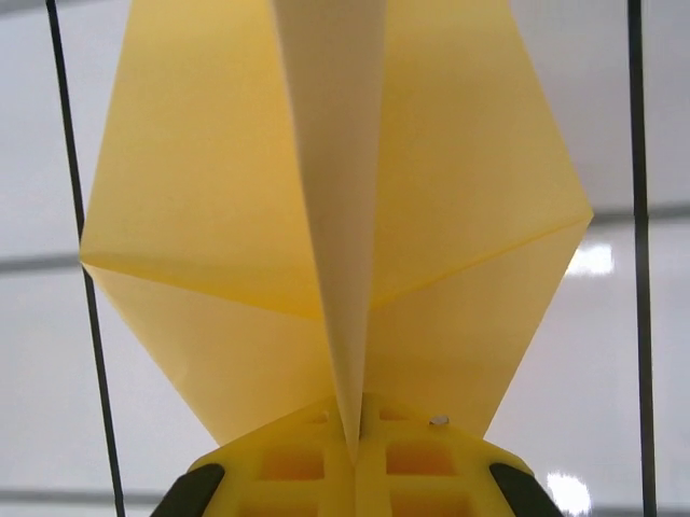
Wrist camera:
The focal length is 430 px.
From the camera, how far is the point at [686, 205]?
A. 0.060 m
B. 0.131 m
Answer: B.
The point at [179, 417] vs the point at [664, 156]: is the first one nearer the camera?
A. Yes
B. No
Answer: B.
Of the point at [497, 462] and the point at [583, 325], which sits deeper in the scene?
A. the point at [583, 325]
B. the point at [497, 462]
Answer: A.
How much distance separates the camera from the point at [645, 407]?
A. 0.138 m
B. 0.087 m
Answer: A.
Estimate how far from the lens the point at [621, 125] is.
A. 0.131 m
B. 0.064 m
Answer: A.
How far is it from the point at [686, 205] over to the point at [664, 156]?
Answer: 0.016 m.
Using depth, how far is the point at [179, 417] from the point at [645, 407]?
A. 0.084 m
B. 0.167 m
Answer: B.
